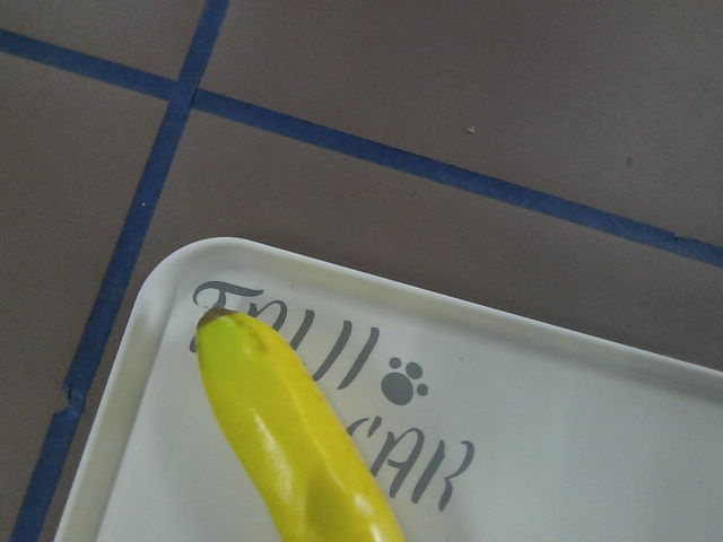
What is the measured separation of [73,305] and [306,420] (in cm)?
10.8

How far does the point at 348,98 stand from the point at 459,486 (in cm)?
17.4

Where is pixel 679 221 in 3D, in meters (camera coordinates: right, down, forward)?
(0.149, -0.025, 0.247)

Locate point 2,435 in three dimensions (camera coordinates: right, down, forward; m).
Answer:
(-0.138, 0.062, 0.201)

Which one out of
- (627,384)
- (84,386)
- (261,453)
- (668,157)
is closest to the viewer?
(261,453)

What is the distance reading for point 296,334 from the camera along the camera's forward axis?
0.22 m

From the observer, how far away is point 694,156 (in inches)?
9.96

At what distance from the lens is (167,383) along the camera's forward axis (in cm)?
20.9

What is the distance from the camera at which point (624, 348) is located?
0.23m

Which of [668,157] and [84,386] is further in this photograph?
[668,157]

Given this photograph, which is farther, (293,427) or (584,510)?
(584,510)

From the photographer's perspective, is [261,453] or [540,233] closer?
[261,453]

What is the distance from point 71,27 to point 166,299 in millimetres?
130

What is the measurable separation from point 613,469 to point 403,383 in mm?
97

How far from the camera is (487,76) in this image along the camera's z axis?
0.811ft

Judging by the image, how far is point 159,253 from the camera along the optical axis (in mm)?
219

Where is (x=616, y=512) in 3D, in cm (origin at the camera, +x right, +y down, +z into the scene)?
(10.7, 10.0, 22.1)

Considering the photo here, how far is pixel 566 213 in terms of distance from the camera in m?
0.24

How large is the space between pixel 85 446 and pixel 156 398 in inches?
1.27

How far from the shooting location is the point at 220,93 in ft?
0.76

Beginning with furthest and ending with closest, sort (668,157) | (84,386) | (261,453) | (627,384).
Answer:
(668,157)
(627,384)
(84,386)
(261,453)

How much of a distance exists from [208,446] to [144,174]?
0.381ft

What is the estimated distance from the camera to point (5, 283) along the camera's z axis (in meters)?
0.21
